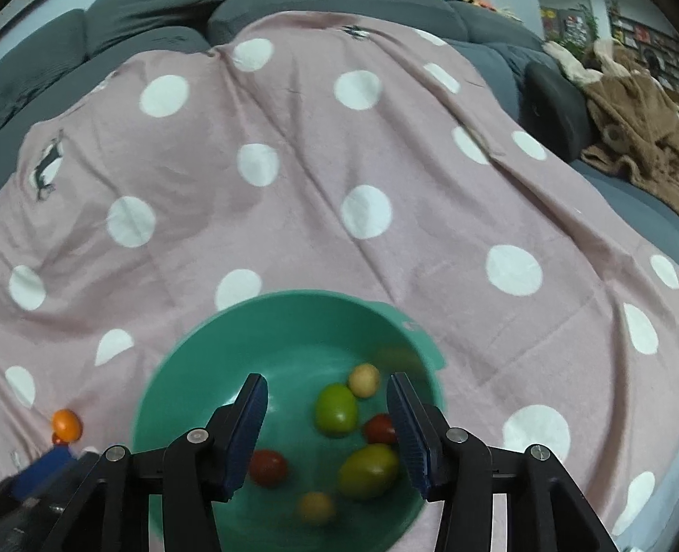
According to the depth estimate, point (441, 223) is 33 cm from the camera.
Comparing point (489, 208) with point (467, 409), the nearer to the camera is point (467, 409).
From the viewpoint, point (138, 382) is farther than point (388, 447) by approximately 9 cm.
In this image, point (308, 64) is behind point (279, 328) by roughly 12 cm.
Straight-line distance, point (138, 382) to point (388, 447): 27 cm.
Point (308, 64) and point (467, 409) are 47 cm apart.
